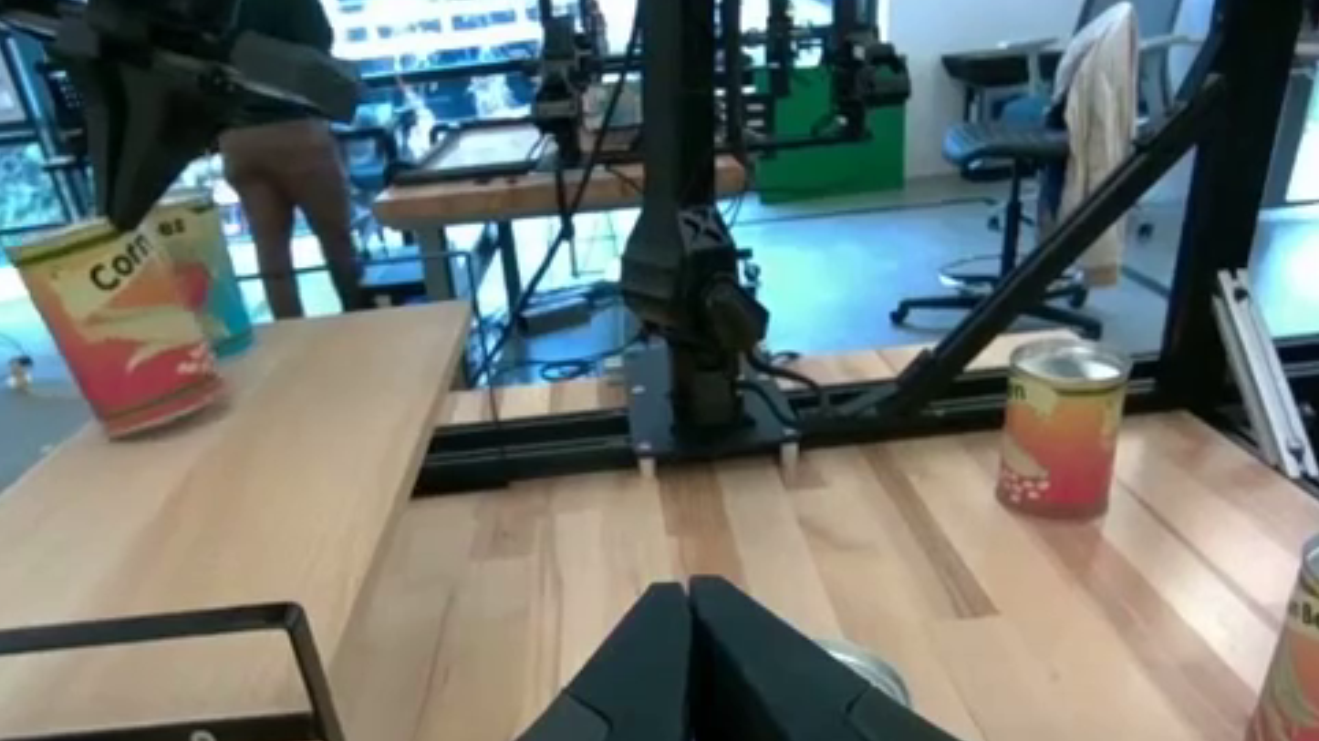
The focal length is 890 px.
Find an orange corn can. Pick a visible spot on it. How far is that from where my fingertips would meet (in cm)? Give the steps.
Where the fingertips would meet: at (682, 619), depth ≈ 11.0 cm
Orange corn can: at (127, 307), depth ≈ 42.0 cm
Forward = object depth - fingertip depth = 42.0 - 11.0 = 31.0 cm
Right of the fingertips ≈ -23.5 cm
Down from the fingertips ≈ -9.4 cm
Total distance = √(forward² + right² + down²) = √(31.0² + (-23.5)² + (-9.4)²) = 40.0 cm
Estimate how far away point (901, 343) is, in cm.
290.0
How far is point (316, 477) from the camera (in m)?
0.387
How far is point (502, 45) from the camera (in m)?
3.753
